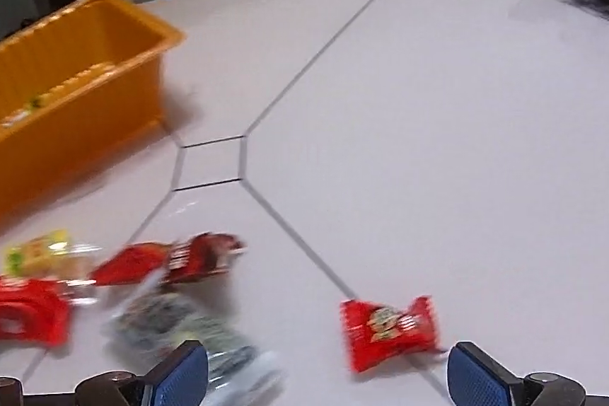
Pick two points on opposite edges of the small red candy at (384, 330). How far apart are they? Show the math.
True span ≈ 3.9 cm
Edges: (346, 338), (434, 321)
Span in the image = √((434 − 346)² + (338 − 321)²) = 90 px
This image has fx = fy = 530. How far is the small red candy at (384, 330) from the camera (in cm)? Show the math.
Distance from the camera = focal length × true span ÷ span in the image = 530 × 3.9 ÷ 90 = 23.0 cm
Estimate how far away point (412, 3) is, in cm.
47.8
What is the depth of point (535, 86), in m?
0.357
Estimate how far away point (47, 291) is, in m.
0.258
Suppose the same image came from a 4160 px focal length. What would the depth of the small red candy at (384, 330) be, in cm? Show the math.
Distance from the camera = focal length × true span ÷ span in the image = 4160 × 3.9 ÷ 90 = 180.3 cm
